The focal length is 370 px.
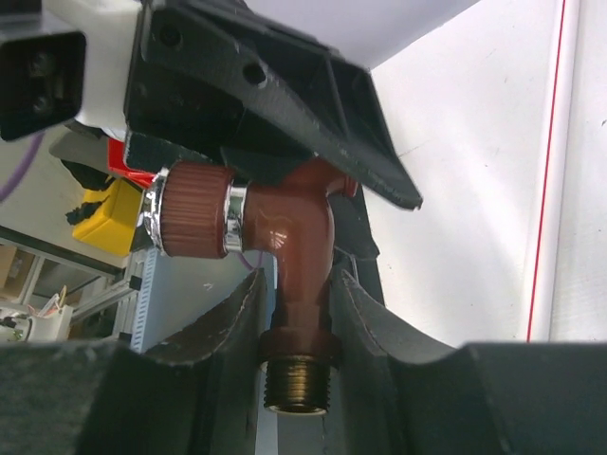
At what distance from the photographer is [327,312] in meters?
0.123

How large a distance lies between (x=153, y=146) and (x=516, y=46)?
0.508 metres

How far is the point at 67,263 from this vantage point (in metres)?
2.693

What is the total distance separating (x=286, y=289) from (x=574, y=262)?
13.29 inches

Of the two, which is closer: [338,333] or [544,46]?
[338,333]

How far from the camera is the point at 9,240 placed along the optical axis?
245.6 cm

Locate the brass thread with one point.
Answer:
(296, 384)

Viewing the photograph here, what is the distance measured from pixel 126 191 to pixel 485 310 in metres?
2.705

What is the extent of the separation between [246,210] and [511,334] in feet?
1.048

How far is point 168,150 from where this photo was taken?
6.91 inches

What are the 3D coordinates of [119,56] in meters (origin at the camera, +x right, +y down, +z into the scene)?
(-0.081, -0.077, 0.160)

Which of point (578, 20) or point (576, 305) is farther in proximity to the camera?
point (578, 20)

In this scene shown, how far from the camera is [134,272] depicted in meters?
0.863

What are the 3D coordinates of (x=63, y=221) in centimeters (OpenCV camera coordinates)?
(-178.3, -8.5, 270.7)

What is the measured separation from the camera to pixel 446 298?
15.75 inches

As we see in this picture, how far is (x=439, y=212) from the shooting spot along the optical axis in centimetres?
44.9

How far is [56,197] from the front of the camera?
8.848ft

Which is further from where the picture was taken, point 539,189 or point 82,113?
point 539,189
